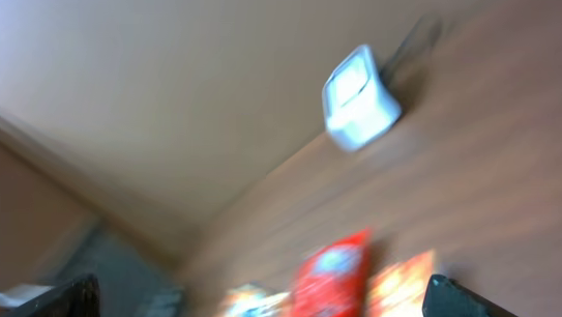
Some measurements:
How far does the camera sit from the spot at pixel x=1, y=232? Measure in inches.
28.8 inches

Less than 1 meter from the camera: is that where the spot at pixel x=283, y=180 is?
yes

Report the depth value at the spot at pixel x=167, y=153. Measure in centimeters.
90.2 centimeters

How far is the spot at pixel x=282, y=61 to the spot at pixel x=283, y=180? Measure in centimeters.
25.4 centimeters

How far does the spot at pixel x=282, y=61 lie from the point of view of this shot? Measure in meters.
0.643 meters

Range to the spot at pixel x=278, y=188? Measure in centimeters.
73.5 centimeters

